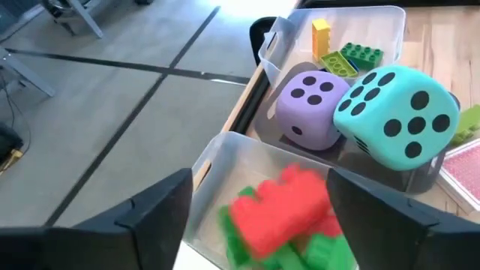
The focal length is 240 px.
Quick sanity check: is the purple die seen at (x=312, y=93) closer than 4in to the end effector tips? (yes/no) No.
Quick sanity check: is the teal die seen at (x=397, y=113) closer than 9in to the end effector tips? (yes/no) Yes.
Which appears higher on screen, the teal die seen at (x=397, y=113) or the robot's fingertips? The teal die seen at (x=397, y=113).
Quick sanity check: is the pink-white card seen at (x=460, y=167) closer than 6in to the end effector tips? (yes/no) No.
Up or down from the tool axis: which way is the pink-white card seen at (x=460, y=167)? Down.
